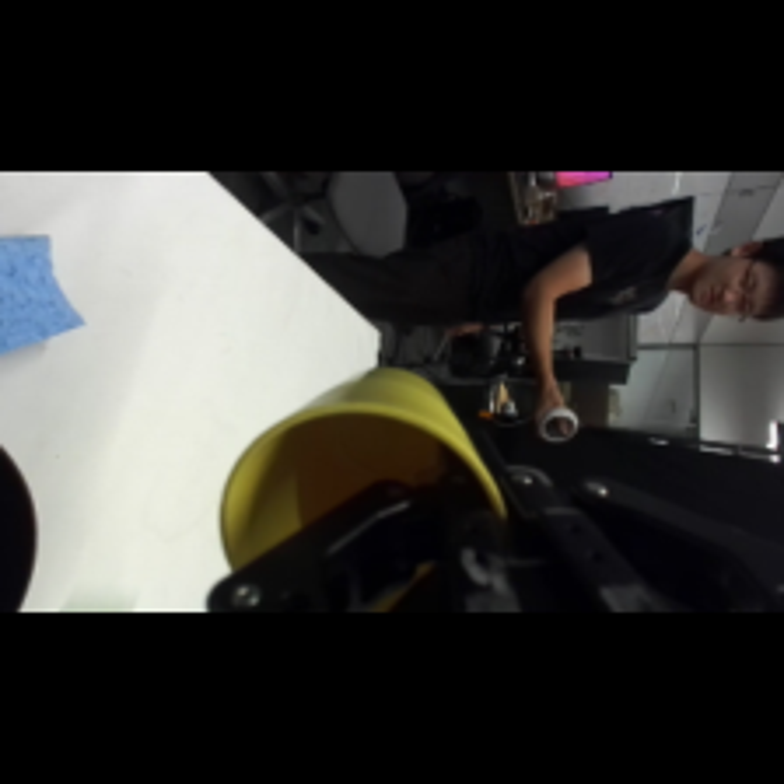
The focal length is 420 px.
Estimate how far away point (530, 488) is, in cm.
11.1
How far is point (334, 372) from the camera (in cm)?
59.3
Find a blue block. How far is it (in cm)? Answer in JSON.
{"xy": [33, 295], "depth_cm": 23.9}
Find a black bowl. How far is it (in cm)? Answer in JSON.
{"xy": [8, 526], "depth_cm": 21.9}
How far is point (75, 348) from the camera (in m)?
0.296
